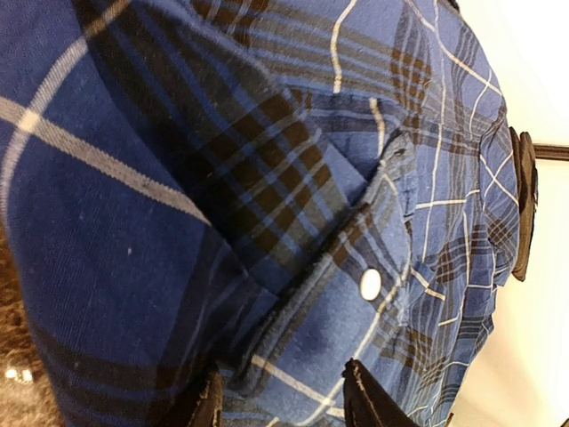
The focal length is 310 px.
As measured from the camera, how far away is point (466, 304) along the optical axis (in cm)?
33.7

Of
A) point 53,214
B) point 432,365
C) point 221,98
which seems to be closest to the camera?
point 53,214

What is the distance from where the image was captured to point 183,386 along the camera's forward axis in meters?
0.07

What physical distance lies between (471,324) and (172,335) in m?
0.41

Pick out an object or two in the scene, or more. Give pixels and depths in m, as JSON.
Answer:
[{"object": "buttoned cuff", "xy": [356, 294], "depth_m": 0.112}]

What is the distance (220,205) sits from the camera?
83 mm

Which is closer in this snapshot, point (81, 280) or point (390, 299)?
point (81, 280)

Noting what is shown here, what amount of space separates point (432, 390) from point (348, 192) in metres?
0.31

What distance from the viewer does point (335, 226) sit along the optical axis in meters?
0.11

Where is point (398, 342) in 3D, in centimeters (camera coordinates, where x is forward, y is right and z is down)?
(16.9, 7.6, 8.0)

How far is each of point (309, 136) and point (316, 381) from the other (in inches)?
3.30

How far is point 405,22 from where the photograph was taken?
141 mm

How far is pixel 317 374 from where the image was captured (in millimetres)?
99

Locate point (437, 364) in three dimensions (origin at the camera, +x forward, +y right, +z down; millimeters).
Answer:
(267, 172, 159)

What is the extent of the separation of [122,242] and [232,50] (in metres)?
0.05

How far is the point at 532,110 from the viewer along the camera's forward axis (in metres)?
0.47

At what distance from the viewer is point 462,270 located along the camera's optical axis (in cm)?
27.7

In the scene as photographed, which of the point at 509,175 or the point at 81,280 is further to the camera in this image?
the point at 509,175
